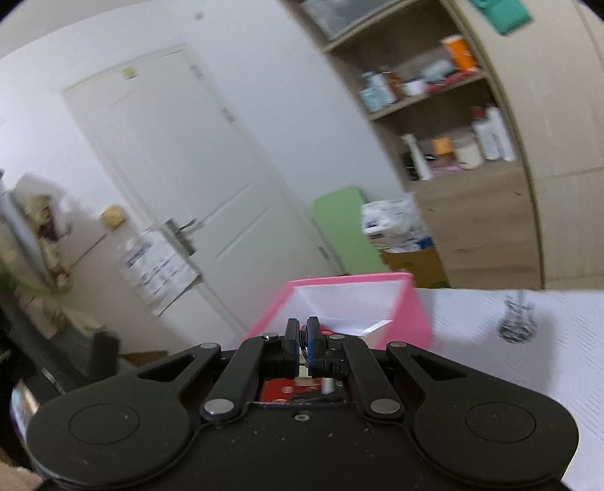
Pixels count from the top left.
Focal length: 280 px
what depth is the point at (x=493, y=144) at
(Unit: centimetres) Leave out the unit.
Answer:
72.8
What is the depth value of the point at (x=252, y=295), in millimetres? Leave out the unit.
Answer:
1508
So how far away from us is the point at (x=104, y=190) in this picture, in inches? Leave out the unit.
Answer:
40.7
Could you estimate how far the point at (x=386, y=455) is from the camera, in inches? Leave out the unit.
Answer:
1.7
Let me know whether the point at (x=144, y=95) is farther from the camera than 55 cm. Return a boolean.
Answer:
true
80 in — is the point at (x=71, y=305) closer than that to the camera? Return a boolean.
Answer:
true
